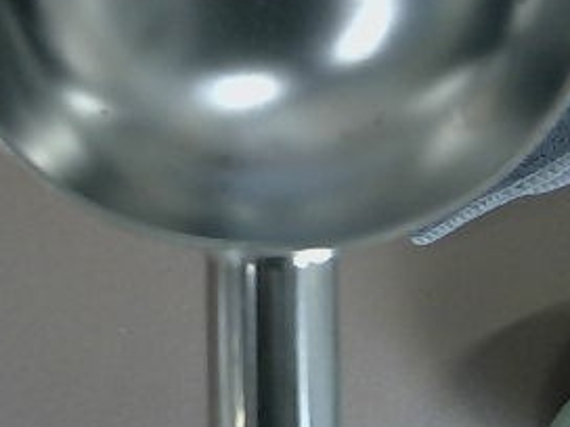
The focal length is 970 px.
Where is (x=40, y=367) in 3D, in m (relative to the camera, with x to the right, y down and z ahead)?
(-0.092, 0.058, 0.361)

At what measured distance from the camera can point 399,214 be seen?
133 millimetres

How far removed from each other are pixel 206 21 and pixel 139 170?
0.022 m

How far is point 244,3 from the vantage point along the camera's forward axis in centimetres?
12.6

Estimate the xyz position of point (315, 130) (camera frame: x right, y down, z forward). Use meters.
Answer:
(0.004, -0.011, 0.128)

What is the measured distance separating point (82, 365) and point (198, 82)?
0.258 meters

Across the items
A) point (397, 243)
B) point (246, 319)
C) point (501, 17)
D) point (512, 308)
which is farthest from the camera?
point (512, 308)

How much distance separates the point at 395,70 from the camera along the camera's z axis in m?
0.131

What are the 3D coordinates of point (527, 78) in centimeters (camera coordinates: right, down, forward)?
(3.4, -1.9, 14.0)

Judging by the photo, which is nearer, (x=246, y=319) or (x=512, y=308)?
(x=246, y=319)

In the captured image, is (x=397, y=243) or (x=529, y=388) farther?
(x=529, y=388)

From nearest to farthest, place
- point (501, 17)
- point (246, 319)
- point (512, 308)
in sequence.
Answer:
1. point (246, 319)
2. point (501, 17)
3. point (512, 308)

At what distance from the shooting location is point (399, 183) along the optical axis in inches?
5.19

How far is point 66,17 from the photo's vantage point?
126mm

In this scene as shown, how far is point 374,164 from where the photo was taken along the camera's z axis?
13.0cm

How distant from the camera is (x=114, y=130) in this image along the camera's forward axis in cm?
12.5

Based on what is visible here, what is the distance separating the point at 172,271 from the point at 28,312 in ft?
0.180

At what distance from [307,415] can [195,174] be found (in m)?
0.034

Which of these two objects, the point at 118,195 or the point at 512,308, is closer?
the point at 118,195

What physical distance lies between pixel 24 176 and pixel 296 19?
0.704 ft

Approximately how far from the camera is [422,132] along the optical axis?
13.2 cm

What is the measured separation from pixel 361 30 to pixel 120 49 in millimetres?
32

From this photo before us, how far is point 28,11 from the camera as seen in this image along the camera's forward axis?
0.127 meters
